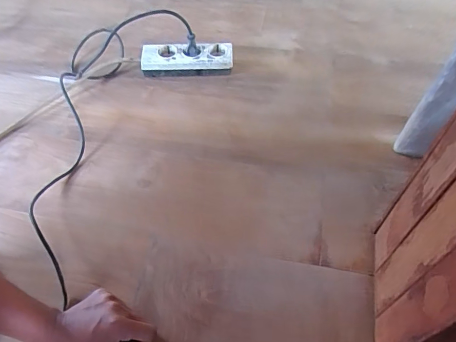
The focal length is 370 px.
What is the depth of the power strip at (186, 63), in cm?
80.0
